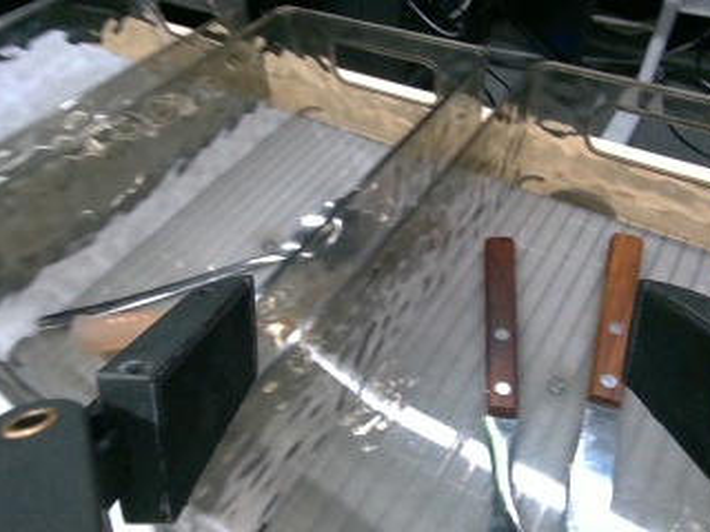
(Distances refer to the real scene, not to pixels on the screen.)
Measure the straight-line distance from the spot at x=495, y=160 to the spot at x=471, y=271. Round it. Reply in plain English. approx 6 cm
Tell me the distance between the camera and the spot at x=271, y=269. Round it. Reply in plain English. About 27 cm from the camera.
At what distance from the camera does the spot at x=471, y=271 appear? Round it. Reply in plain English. It's about 25 cm away.
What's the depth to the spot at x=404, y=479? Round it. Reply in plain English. Around 19 cm.
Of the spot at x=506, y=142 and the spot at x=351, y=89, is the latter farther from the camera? yes
